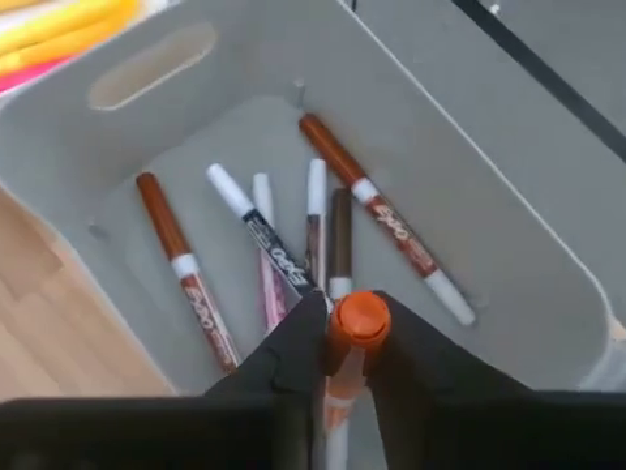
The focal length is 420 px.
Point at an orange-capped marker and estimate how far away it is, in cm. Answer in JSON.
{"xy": [359, 321], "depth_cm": 9.0}
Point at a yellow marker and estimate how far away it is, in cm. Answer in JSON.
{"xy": [72, 43], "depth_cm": 21.9}
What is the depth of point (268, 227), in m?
0.207
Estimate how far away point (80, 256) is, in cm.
15.1
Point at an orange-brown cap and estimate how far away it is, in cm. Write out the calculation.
Position in the image: (322, 139)
Endpoints: (303, 118), (357, 180)
Size in pixels = √((357 - 303)² + (180 - 118)²) = 82 px
Actual size ≈ 4.4 cm
Distance from the camera = focal length · actual size / size in pixels = 420 · 4.4 / 82 = 22.5 cm
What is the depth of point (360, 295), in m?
0.095
